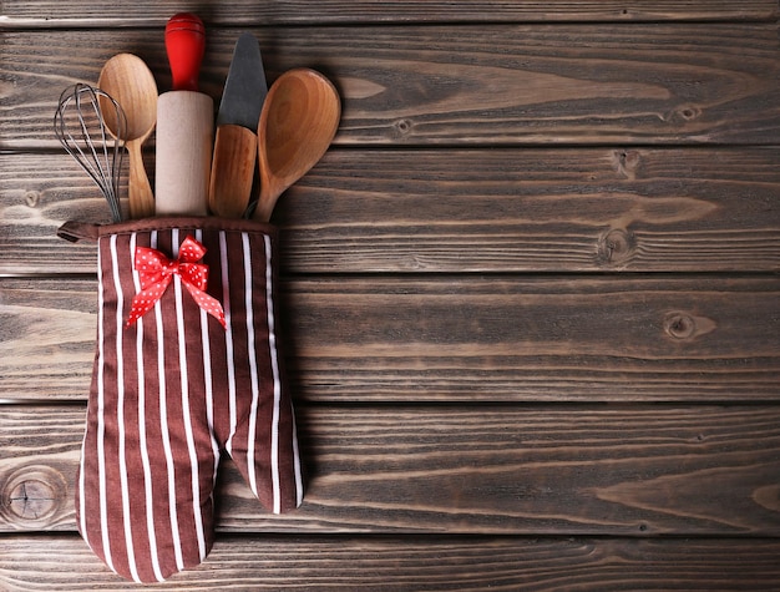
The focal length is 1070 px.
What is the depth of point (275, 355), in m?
0.83
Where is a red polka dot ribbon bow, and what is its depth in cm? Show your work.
Pixel: (163, 276)
Edge pixels: (138, 277), (207, 279)
Apparent size = √((207 − 138)² + (279 − 277)²) = 69 px
Actual size ≈ 5.0 cm
Depth = focal length × actual size ÷ apparent size = 1070 × 5.0 ÷ 69 = 77.5 cm
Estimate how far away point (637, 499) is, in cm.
85.1
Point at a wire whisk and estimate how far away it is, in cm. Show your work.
Pixel: (94, 137)
Edge pixels: (76, 84), (121, 219)
Apparent size = √((121 − 76)² + (219 − 84)²) = 142 px
Actual size ≈ 11.5 cm
Depth = focal length × actual size ÷ apparent size = 1070 × 11.5 ÷ 142 = 86.7 cm
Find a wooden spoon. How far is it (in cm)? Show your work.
Pixel: (138, 121)
Edge pixels: (125, 54), (143, 217)
Apparent size = √((143 − 125)² + (217 − 54)²) = 164 px
Actual size ≈ 13.0 cm
Depth = focal length × actual size ÷ apparent size = 1070 × 13.0 ÷ 164 = 84.8 cm
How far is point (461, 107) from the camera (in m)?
0.87
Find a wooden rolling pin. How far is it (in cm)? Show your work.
Pixel: (185, 125)
Edge pixels: (182, 214), (185, 13)
Apparent size = √((185 − 182)² + (214 − 13)²) = 201 px
Actual size ≈ 15.4 cm
Depth = focal length × actual size ÷ apparent size = 1070 × 15.4 ÷ 201 = 82.0 cm
